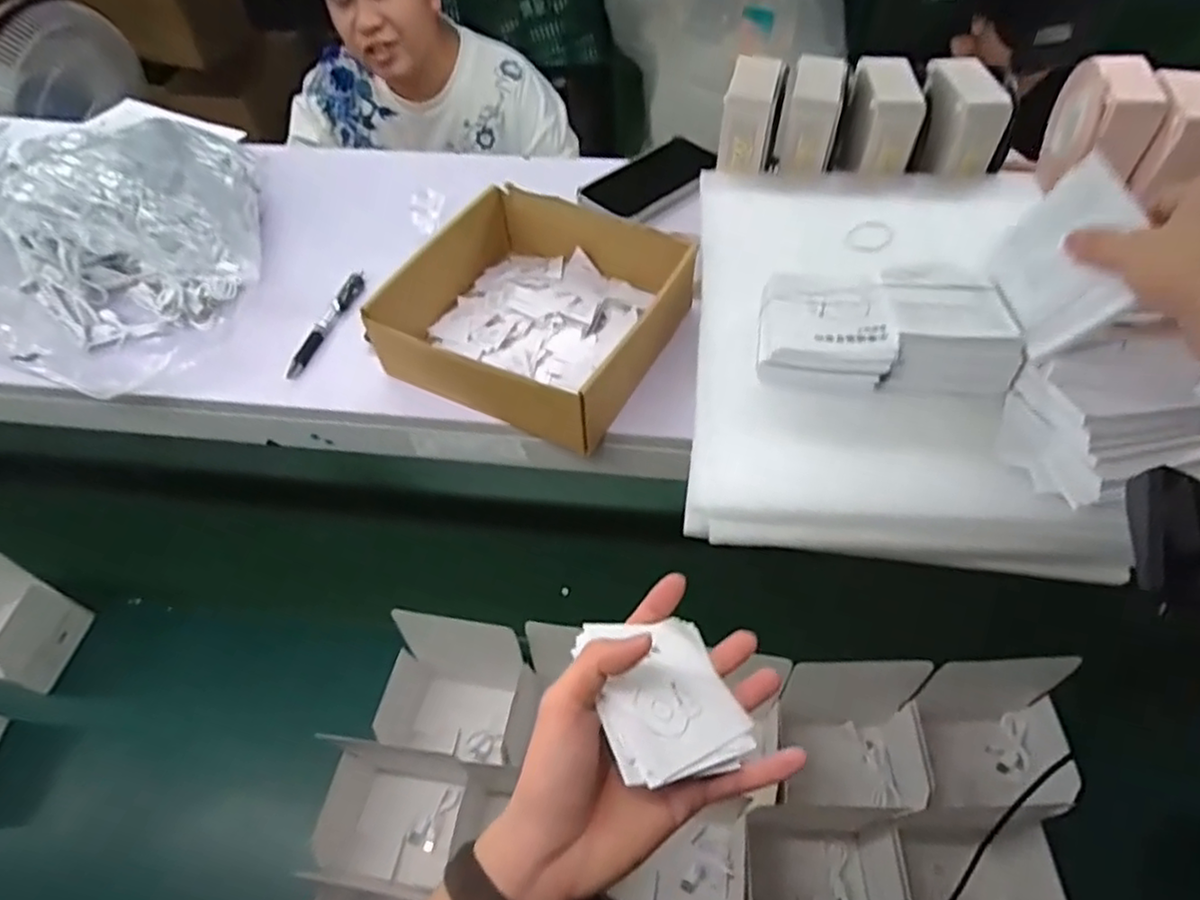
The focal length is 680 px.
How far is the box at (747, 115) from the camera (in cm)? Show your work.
Edges: (761, 56), (738, 173)
True size: about 11.0 cm
Size in the image = sqrt((761 - 738)^2 + (173 - 56)^2) = 119 px
Distance = focal length * true size / size in the image = 680 * 11.0 / 119 = 62.9 cm
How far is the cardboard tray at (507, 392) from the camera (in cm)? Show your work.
Edges: (413, 254), (658, 356)
True size: about 22.9 cm
Size in the image = sqrt((658 - 413)^2 + (356 - 254)^2) = 265 px
Distance = focal length * true size / size in the image = 680 * 22.9 / 265 = 58.8 cm
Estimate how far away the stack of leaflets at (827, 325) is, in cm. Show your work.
Edges: (757, 335), (899, 335)
True size: about 10.1 cm
Size in the image = 899 - 757 = 142 px
Distance = focal length * true size / size in the image = 680 * 10.1 / 142 = 48.4 cm
